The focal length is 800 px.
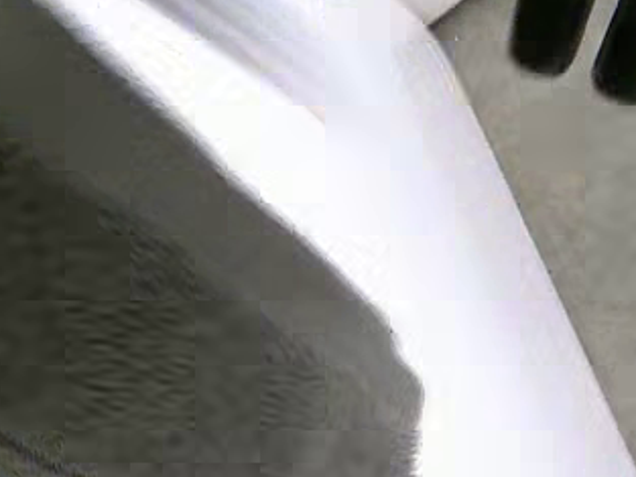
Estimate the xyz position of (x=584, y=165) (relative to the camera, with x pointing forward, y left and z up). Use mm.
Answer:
(693, -230, 63)

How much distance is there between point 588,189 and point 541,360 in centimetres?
19.7

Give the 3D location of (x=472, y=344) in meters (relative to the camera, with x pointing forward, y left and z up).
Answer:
(0.470, -0.091, -0.062)

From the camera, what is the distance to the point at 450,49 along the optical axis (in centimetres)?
83.0

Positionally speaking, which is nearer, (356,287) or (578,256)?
(356,287)

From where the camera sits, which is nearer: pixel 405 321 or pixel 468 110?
pixel 405 321

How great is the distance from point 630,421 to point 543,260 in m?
0.154

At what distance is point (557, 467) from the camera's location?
472mm

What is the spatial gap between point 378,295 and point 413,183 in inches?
5.86

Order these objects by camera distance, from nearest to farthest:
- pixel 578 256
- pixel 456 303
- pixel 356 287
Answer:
pixel 356 287 → pixel 456 303 → pixel 578 256

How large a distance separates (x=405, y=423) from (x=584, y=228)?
378mm

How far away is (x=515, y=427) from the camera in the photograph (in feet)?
1.495

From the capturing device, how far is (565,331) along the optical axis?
0.630m

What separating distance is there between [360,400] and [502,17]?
573 mm

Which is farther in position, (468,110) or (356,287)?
(468,110)

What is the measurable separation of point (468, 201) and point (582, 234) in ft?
0.419

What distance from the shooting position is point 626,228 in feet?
2.133

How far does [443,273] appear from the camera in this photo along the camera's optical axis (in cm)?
49.4

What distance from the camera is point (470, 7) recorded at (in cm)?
83.2

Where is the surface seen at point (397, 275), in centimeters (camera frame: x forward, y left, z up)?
(43.8, -4.3, -2.0)

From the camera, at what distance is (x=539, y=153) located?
726mm

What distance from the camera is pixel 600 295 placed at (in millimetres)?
646

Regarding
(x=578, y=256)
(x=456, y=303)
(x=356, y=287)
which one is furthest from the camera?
(x=578, y=256)
